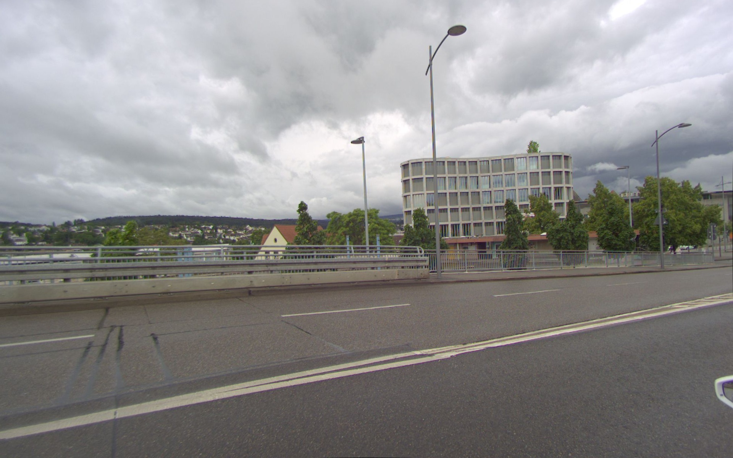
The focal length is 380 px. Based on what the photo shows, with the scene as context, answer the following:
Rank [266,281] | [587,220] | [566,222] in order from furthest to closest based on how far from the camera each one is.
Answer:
[587,220] > [566,222] > [266,281]

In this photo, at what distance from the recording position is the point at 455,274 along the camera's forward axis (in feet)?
47.8

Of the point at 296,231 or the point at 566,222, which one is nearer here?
the point at 296,231

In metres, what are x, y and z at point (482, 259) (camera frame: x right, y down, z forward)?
(5.43, 1.27, 18.03)

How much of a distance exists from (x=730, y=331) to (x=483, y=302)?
411cm

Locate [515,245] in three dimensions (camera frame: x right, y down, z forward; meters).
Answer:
(7.99, 0.70, 20.52)

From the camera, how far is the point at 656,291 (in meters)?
10.6

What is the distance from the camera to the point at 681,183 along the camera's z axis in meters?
56.5

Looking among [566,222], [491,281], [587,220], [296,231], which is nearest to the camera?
[491,281]

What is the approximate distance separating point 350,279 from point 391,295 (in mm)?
2698

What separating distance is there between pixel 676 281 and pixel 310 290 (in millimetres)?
12826

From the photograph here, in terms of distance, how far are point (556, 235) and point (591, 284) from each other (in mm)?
12381

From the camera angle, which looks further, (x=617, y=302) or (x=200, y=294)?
(x=200, y=294)

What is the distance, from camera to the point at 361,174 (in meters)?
16.5

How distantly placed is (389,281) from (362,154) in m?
6.40

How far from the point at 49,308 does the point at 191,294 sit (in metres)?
2.71

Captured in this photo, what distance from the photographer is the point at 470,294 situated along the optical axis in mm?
10035

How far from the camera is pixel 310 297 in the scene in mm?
11230

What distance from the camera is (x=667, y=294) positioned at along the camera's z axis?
9.81 m

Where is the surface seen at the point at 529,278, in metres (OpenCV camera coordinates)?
(6.11, 1.72, 14.31)

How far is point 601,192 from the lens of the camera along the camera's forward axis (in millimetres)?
60848

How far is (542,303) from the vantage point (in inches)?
335

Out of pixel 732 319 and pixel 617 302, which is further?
pixel 617 302
